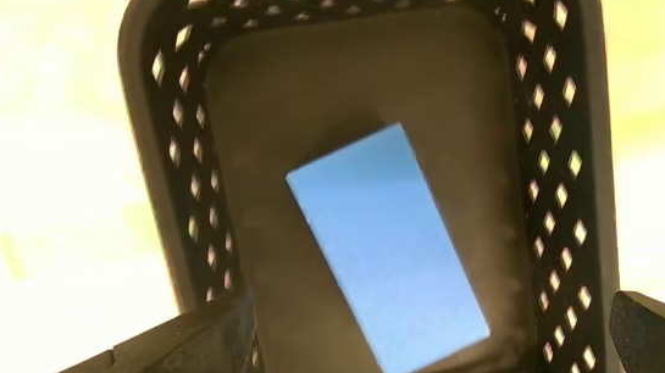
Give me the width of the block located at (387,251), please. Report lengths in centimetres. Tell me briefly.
Around 4 cm across.
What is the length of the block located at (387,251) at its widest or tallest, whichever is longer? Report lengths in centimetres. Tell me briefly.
It's about 8 cm long.
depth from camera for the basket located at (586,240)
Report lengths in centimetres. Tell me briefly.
About 16 cm.
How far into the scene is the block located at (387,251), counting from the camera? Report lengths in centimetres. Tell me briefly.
The depth is 16 cm.
